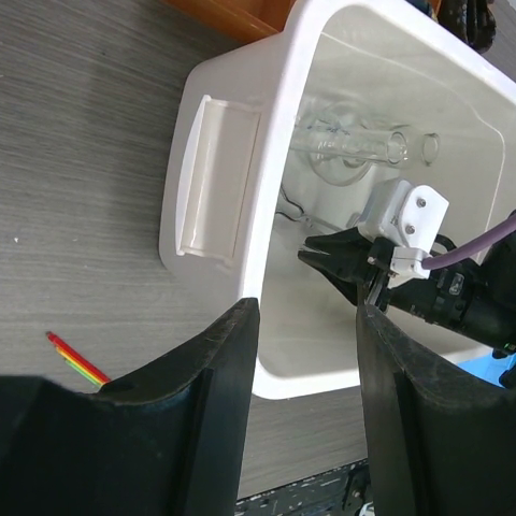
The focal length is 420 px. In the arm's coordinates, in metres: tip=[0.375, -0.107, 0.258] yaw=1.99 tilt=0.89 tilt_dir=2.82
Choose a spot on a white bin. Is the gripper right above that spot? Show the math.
White bin: pixel (377, 53)
Going straight down, the gripper lands at: (187, 252)
Error right in the image ≈ 0.135 m
Error up in the image ≈ 0.113 m
Image right, in the arm's axes = (cos(yaw), sin(yaw)) = (cos(1.99), sin(1.99)) = (-0.407, 0.913)
Image up, in the arm's axes = (-sin(yaw), cos(yaw)) = (-0.913, -0.407)
Move = error right * image right + error up * image up = 0.135 * (-0.407, 0.913) + 0.113 * (-0.913, -0.407) = (-0.158, 0.077) m
Goal = tip + move = (0.375, -0.107) + (-0.158, 0.077) = (0.217, -0.030) m
Distance to move = sqrt((-0.158)^2 + 0.077^2) = 0.176 m
Lined up (within 0.02 m)? 0.176 >= 0.02, so no
